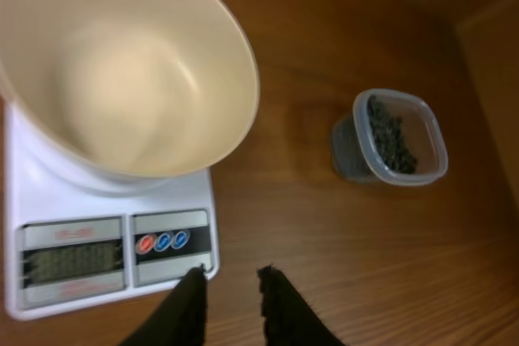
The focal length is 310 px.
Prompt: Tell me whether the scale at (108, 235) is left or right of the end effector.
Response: left

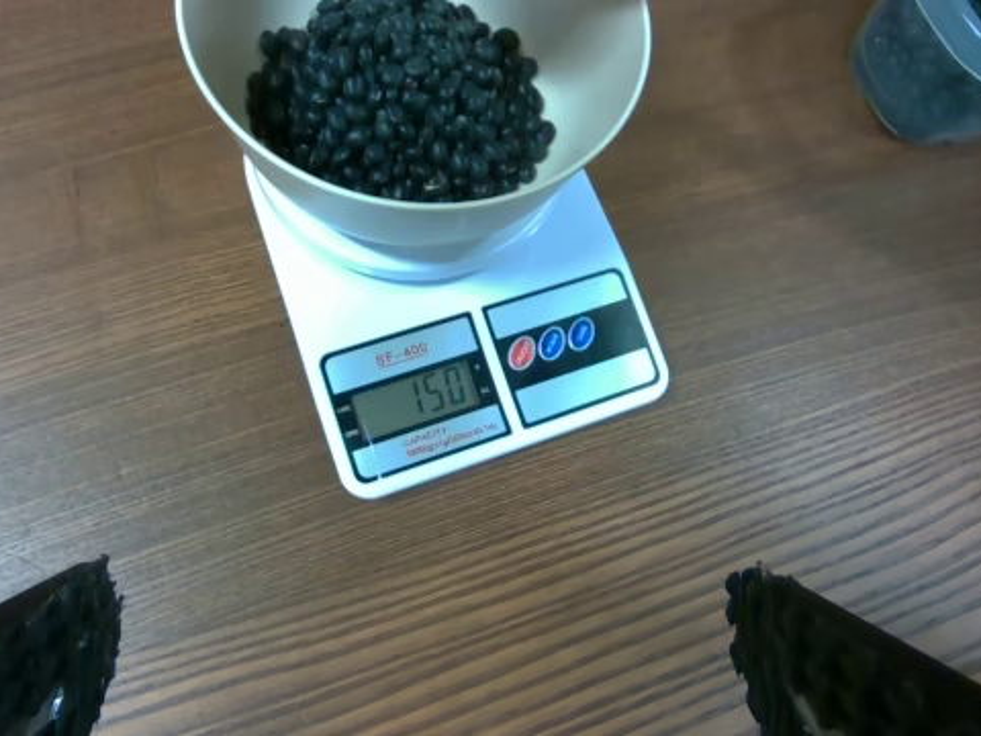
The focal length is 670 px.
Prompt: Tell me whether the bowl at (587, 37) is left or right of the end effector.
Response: right

